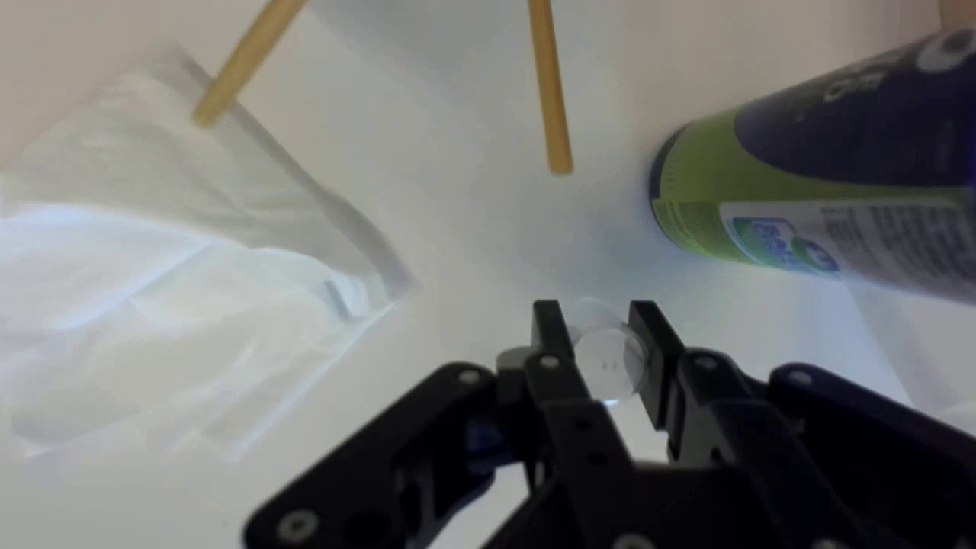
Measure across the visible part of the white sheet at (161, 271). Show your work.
True size: about 13.8 cm
Edge pixels: (12, 418), (282, 153)
Size in the image = sqrt((282 - 12)^2 + (418 - 153)^2) = 378 px
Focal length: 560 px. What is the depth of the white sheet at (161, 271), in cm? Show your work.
Distance = focal length * true size / size in the image = 560 * 13.8 / 378 = 20.4 cm
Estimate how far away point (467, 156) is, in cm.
21.4
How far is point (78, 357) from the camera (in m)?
0.195
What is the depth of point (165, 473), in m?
0.218
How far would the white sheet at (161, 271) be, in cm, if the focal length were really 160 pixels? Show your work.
Distance = focal length * true size / size in the image = 160 * 13.8 / 378 = 5.8 cm
